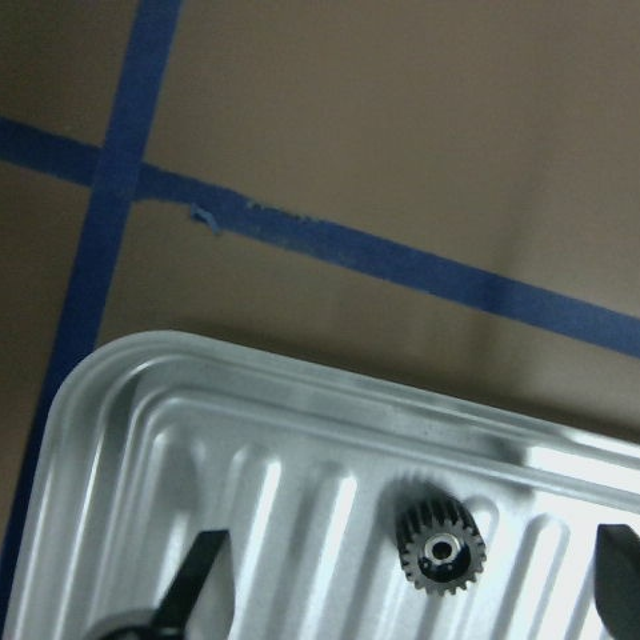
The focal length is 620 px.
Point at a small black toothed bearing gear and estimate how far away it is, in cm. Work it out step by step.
Location: (439, 540)
Opposite edges: (425, 500), (455, 591)
Size in pixels = √((455 − 425)² + (591 − 500)²) = 96 px
True size ≈ 2.3 cm
Depth = focal length × true size ÷ size in pixels = 620 × 2.3 ÷ 96 = 14.9 cm
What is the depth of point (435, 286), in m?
0.159
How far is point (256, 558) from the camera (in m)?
0.163
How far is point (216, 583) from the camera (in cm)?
13.2
